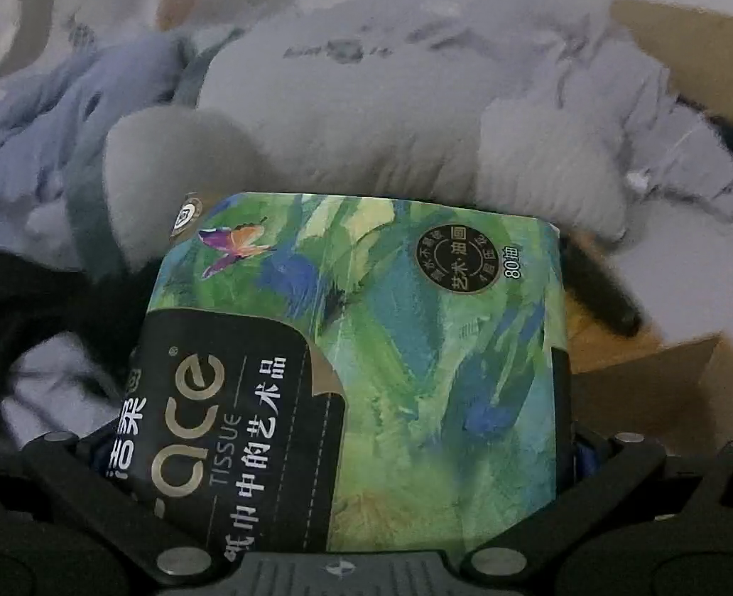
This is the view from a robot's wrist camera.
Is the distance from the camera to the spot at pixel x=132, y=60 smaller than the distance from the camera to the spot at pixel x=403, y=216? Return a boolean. false
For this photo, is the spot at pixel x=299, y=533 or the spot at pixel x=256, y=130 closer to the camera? That's the spot at pixel x=299, y=533.
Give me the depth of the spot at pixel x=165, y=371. About 9.7 centimetres from the camera.
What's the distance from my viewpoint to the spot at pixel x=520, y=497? I'd say 8.8 centimetres.
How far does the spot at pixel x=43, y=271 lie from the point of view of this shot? It's roughly 44.8 centimetres from the lens.
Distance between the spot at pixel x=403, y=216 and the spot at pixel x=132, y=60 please Around 77.3 centimetres, point to point.
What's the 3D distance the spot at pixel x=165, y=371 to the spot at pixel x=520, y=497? It comes to 7.0 centimetres.
